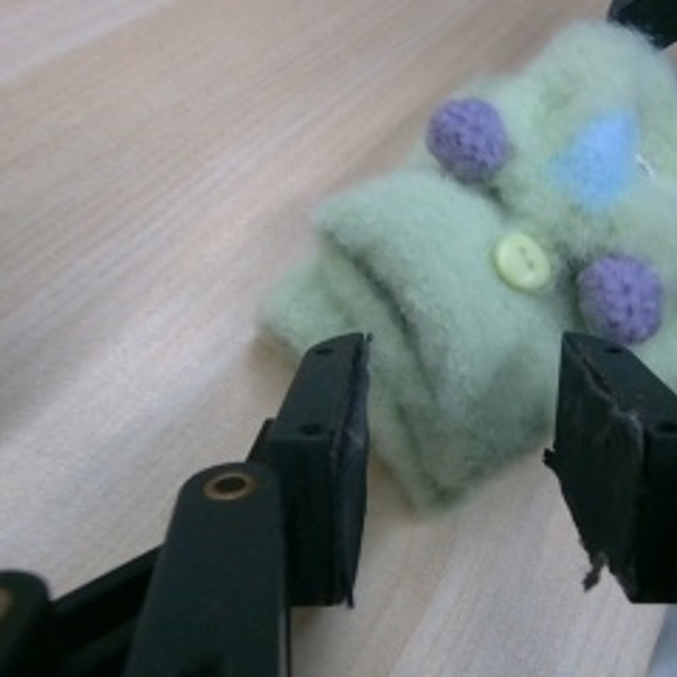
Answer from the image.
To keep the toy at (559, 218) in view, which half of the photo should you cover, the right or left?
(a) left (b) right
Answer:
(a)
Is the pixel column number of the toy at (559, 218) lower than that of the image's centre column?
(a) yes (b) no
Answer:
(b)
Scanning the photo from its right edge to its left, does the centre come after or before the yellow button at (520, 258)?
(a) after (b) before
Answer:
(a)
